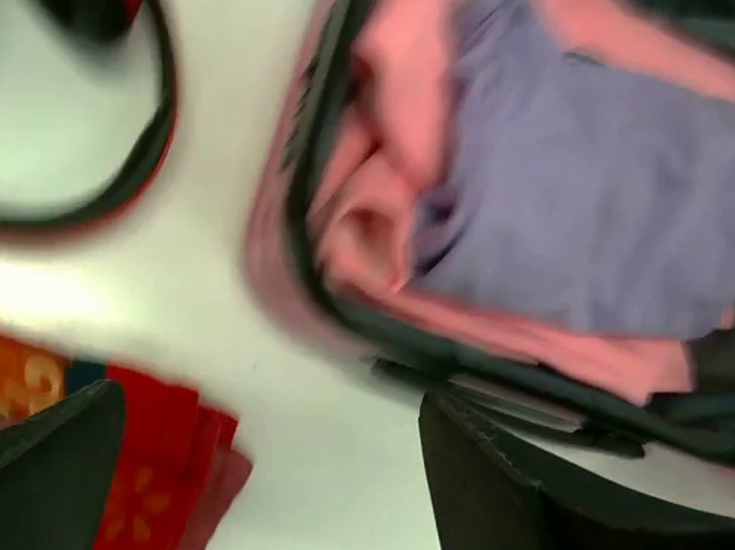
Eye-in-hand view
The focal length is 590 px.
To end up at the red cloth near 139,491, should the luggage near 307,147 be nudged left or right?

left

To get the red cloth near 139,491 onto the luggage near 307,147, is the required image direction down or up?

up

